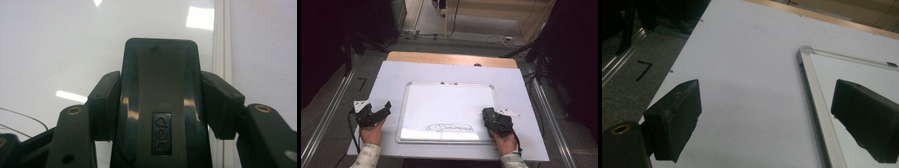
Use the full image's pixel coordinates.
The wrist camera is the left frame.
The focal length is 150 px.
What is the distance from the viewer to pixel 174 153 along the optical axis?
6.9cm

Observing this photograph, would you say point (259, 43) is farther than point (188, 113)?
Yes

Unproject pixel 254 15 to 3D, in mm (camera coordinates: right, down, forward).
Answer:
(132, -86, 188)

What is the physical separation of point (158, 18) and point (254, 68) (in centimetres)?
11.6

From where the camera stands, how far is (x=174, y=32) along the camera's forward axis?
0.167 metres

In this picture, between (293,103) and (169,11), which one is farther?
(169,11)

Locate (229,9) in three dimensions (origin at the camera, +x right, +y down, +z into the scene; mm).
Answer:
(94, -87, 176)

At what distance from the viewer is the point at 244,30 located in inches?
6.97

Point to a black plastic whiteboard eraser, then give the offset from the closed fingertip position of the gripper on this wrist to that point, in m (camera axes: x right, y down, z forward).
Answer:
(161, 101), offset (-0.002, 0.003, -0.031)

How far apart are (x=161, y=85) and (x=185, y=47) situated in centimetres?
3.2

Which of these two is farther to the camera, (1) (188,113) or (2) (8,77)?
(2) (8,77)

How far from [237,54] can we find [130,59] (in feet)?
0.414

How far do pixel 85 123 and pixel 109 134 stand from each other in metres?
0.018

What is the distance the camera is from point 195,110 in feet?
0.262

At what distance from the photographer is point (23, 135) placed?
12.3 centimetres

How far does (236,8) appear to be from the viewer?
0.639ft

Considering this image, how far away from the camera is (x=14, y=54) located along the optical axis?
16.3cm

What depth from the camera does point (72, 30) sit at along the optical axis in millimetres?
175
